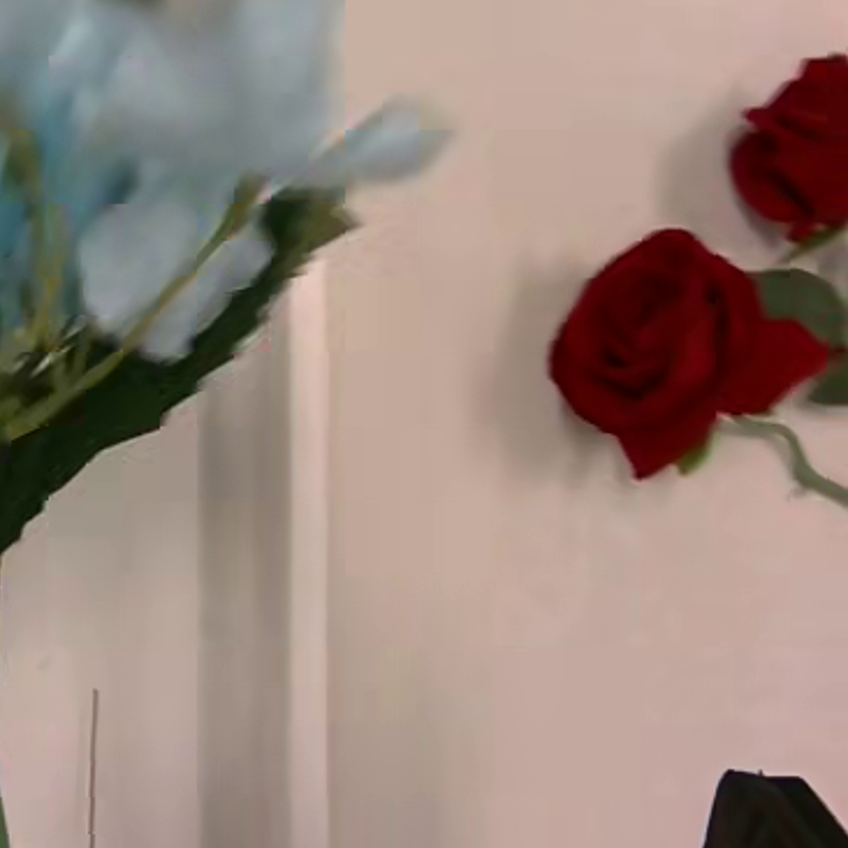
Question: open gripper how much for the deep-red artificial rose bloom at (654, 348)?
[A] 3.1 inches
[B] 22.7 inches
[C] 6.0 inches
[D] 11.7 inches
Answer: [A] 3.1 inches

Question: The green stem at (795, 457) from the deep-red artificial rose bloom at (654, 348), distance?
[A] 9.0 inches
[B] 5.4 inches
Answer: [B] 5.4 inches

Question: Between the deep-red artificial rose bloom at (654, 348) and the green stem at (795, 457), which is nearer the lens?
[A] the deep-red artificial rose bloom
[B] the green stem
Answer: [A] the deep-red artificial rose bloom

